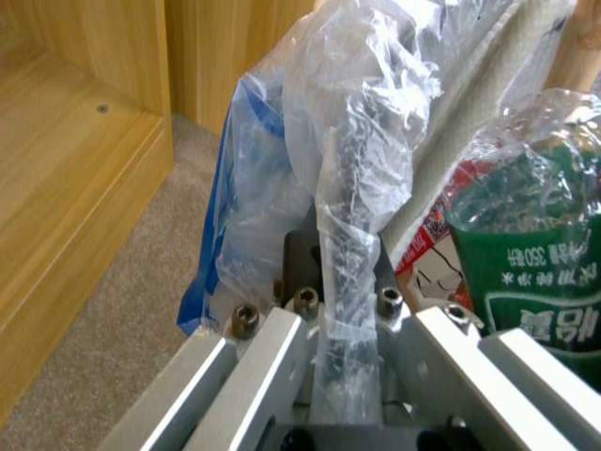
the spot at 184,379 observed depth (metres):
0.07
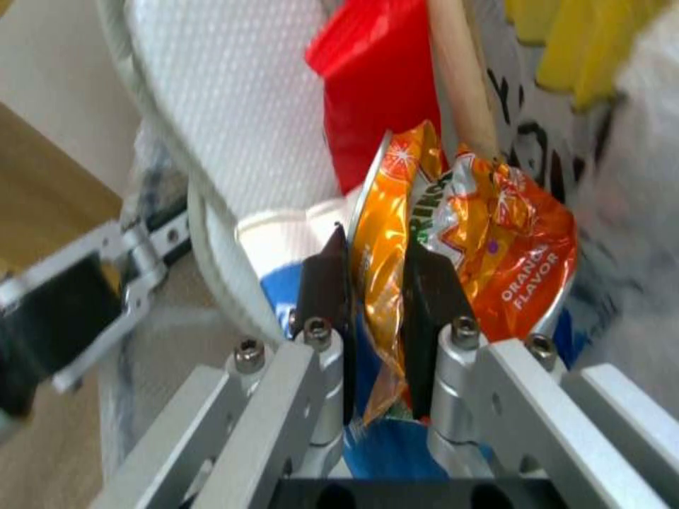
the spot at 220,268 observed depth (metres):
0.16
